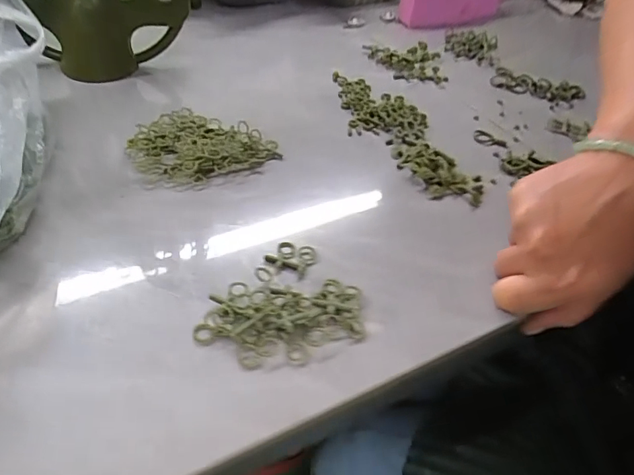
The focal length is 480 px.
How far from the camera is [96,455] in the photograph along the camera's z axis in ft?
0.763

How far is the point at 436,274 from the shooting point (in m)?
0.339

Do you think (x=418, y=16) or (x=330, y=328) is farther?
(x=418, y=16)

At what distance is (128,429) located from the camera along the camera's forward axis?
24.4cm

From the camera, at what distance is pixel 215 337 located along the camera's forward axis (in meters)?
0.284

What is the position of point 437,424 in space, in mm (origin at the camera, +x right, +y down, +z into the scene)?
(115, 180, 478)

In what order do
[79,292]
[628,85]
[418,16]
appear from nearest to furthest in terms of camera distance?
1. [79,292]
2. [628,85]
3. [418,16]

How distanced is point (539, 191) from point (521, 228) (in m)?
0.026

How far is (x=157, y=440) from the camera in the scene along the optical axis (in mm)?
242

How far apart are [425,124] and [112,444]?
0.391 meters

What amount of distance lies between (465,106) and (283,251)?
30.0 cm

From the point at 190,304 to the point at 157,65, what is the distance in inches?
13.05

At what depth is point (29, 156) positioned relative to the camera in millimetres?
335

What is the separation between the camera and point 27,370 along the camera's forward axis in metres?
0.256

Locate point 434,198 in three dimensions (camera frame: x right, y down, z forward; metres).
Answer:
(0.097, -0.033, 0.406)

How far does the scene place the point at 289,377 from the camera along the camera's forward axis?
0.900ft

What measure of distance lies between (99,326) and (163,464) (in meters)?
0.091

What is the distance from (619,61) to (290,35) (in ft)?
1.251

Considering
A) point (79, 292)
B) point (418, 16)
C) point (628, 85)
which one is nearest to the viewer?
point (79, 292)

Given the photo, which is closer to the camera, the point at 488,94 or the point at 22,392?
the point at 22,392

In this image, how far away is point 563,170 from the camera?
30.9cm

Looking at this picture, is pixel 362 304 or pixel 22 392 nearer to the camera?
pixel 22 392

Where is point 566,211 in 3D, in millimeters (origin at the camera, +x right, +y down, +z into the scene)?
(145, -15, 292)
